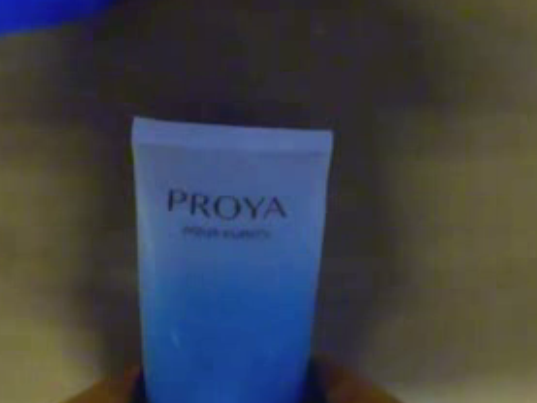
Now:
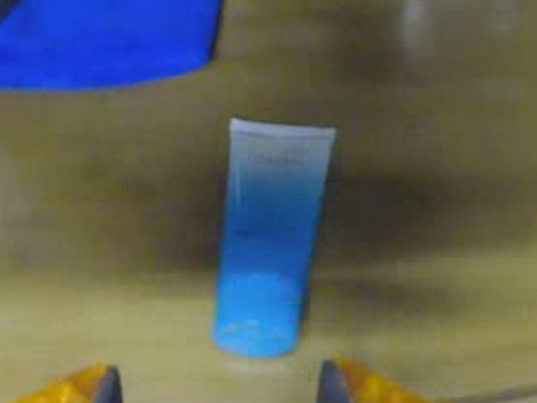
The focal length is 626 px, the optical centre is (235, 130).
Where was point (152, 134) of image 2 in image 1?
[9, 132]
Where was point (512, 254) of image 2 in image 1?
out of view
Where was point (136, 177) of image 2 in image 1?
out of view
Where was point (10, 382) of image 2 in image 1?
out of view
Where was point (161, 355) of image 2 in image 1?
out of view
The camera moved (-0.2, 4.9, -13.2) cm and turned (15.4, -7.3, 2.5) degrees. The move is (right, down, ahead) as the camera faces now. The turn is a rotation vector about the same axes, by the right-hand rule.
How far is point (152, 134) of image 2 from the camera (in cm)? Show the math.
Same point in image 1: (9, 132)
Lens distortion: too large to triangulate
Depth by eye: about 31.0 cm
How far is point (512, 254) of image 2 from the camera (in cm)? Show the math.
Same point in image 1: out of view, so can't triangulate
Depth by eye: about 24.1 cm
